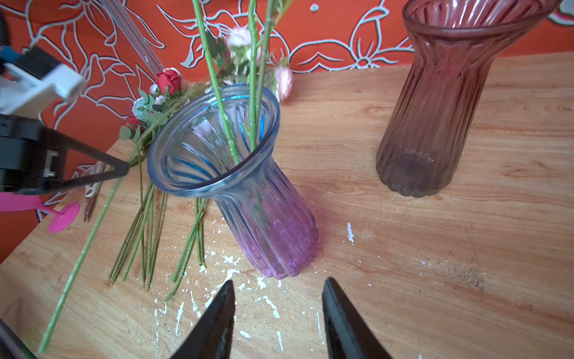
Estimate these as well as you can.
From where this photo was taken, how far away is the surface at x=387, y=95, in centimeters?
approximately 44.0 centimeters
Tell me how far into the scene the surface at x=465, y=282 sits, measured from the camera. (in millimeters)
approximately 231 millimeters
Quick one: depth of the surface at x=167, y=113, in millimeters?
approximately 518 millimeters
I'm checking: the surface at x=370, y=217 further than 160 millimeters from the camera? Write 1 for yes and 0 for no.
1
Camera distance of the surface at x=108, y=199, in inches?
approximately 18.7 inches
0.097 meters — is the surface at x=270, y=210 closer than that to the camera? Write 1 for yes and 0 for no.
0
